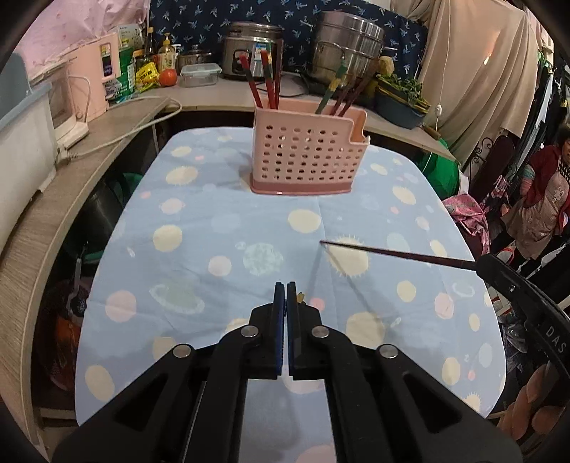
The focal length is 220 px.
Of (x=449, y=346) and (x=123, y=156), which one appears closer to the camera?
(x=449, y=346)

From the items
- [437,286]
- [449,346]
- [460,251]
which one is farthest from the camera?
[460,251]

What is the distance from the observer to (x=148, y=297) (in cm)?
21.8

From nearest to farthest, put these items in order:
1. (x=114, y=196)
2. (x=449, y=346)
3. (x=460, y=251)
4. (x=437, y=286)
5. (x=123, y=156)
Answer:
(x=449, y=346), (x=437, y=286), (x=460, y=251), (x=114, y=196), (x=123, y=156)

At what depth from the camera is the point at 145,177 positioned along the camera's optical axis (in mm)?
350

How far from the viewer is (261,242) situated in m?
0.30

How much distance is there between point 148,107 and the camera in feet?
1.38

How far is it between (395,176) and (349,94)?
45.5 cm

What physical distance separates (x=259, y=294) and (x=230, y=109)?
51.0cm

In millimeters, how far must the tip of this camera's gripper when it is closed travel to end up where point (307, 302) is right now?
131

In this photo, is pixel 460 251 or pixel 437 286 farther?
pixel 460 251

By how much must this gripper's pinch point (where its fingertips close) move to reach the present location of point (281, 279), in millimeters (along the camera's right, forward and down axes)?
(-4, 135, 25)

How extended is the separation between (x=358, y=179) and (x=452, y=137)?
3.908ft

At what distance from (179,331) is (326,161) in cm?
31.1

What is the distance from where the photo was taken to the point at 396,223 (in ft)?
1.18

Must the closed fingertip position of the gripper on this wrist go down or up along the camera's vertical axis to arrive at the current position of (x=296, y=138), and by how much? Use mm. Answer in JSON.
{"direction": "up", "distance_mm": 165}

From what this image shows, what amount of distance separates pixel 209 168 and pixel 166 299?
25.7 centimetres

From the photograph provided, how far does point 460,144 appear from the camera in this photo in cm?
98.1

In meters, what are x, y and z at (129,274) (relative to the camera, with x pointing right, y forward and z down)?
(-0.203, 0.229, 0.057)

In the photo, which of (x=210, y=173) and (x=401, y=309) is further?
(x=210, y=173)

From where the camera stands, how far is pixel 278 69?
25.1 centimetres

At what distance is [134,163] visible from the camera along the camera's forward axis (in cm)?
56.9

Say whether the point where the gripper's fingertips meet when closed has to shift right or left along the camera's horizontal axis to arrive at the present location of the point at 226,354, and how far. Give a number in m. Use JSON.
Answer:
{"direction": "left", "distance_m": 0.018}

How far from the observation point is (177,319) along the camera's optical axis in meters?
0.21

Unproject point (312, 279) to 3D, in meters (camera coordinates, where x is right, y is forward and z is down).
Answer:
(0.034, 0.272, 0.061)

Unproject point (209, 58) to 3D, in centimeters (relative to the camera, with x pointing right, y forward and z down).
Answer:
(-35.1, 73.2, -79.8)

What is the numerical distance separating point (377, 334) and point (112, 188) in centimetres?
68.4
